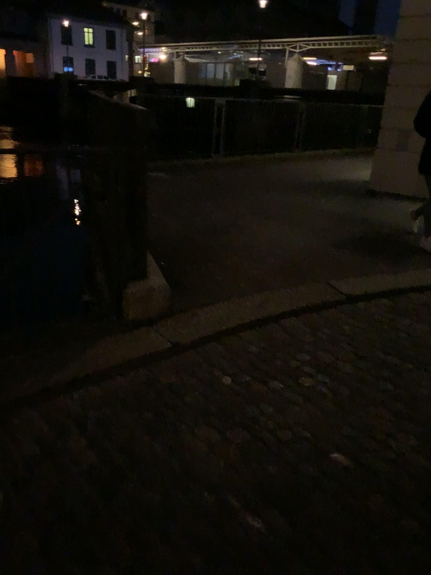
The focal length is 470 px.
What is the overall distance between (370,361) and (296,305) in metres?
0.76

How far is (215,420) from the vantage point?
2.11m

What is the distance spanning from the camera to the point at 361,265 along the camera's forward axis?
3963mm

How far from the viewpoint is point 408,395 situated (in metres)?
2.28

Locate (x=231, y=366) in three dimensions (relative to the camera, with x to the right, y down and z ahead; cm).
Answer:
(9, 46, 255)

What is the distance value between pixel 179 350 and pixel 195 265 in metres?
1.19

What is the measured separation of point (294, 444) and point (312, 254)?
2455mm

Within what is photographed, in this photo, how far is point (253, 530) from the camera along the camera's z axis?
1539mm

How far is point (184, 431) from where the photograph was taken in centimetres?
203

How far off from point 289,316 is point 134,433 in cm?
144

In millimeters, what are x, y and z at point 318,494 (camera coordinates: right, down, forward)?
(373, 762, 1696)

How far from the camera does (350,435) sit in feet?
6.57

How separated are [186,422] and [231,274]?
171 centimetres

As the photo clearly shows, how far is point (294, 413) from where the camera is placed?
85.0 inches

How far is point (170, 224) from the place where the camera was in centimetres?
468

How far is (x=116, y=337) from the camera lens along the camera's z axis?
2.71 m

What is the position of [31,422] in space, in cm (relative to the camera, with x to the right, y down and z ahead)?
(-80, 61, 206)
